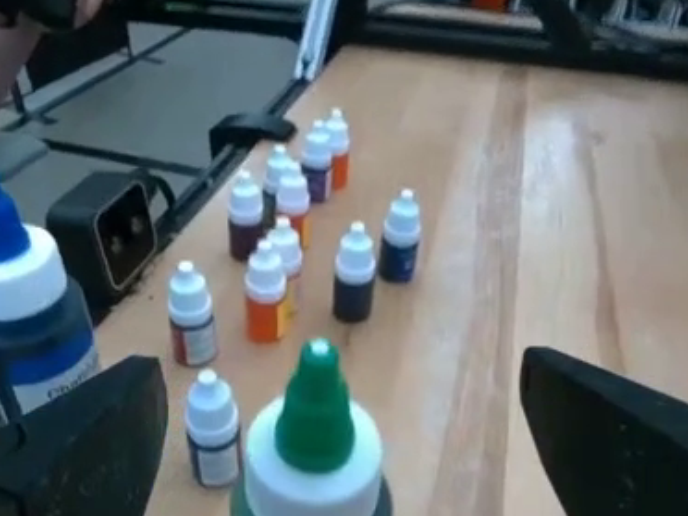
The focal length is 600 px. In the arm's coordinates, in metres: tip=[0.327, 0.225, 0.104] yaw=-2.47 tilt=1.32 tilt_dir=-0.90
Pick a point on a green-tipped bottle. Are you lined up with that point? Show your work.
Green-tipped bottle: pixel (309, 502)
Going straight down, the gripper lands at: (347, 374)
Offset right in the picture ≈ -0.008 m
Offset up in the picture ≈ -0.014 m
Picture right, in the arm's axes = (cos(yaw), sin(yaw)) = (cos(-2.47), sin(-2.47)) = (-0.783, -0.622)
Picture up, in the arm's axes = (-sin(yaw), cos(yaw)) = (0.622, -0.783)
Move = offset right × picture right + offset up × picture up = -0.008 × (-0.783, -0.622) + (-0.014) × (0.622, -0.783) = (-0.002, 0.016) m
Target = tip + move = (0.327, 0.225) + (-0.002, 0.016) = (0.325, 0.241) m
Distance to move = √((-0.002)² + 0.016²) = 0.016 m
Lined up (within 0.02 m)? 0.016 < 0.02, so yes
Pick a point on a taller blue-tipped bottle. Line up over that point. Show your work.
Taller blue-tipped bottle: pixel (24, 317)
Going straight down, the gripper lands at: (347, 374)
Offset right in the picture ≈ -0.084 m
Offset up in the picture ≈ 0.048 m
Picture right, in the arm's axes = (cos(yaw), sin(yaw)) = (cos(-2.47), sin(-2.47)) = (-0.783, -0.622)
Picture up, in the arm's axes = (-sin(yaw), cos(yaw)) = (0.622, -0.783)
Move = offset right × picture right + offset up × picture up = -0.084 × (-0.783, -0.622) + 0.048 × (0.622, -0.783) = (0.096, 0.015) m
Target = tip + move = (0.327, 0.225) + (0.096, 0.015) = (0.423, 0.240) m
Distance to move = √(0.096² + 0.015²) = 0.097 m
Lined up already (within 0.02 m)? 0.097 ≥ 0.02, so no
